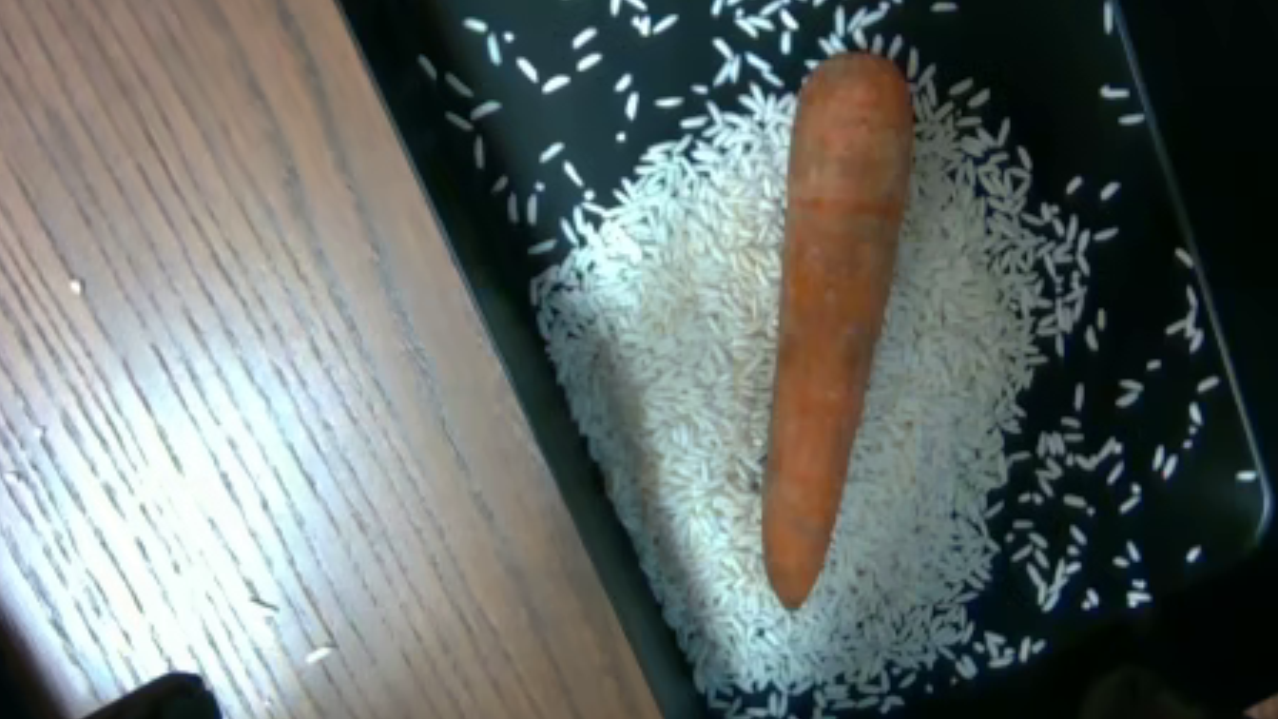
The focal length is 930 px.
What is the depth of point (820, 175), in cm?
20.5
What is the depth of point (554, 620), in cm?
23.7
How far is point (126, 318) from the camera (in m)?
0.213
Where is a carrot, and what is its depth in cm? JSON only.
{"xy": [854, 118], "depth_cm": 20.2}
